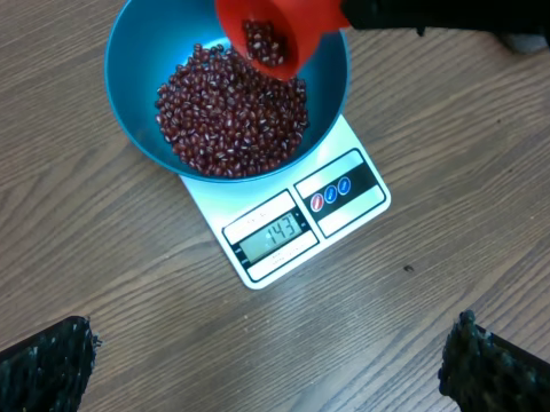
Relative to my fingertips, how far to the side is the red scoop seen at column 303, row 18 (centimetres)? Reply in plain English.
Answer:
The lateral offset of the red scoop seen at column 303, row 18 from the gripper fingertips is 1.4 cm right.
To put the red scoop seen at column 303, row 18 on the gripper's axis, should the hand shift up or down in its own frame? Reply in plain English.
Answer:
To aim directly at the red scoop seen at column 303, row 18, the end effector must shift, in its own frame, up.
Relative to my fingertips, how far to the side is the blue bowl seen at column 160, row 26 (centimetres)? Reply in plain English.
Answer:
The lateral offset of the blue bowl seen at column 160, row 26 from the gripper fingertips is 9.0 cm left.
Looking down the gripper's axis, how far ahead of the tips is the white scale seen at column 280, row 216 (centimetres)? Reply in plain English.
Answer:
Along the gripper's pointing direction, the white scale seen at column 280, row 216 lies ahead of the fingertips by 21.5 cm.
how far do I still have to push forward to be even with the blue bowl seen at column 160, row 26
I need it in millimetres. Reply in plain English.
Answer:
Depth-wise, along the approach, the blue bowl seen at column 160, row 26 lies in front of the fingers by 251 mm.
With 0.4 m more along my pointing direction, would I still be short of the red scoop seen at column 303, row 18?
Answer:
No
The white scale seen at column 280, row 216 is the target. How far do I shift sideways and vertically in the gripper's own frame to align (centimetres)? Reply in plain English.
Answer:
The sideways and vertical offset from the gripper's axis to the white scale seen at column 280, row 216 is 0.4 cm right and 7.7 cm down.
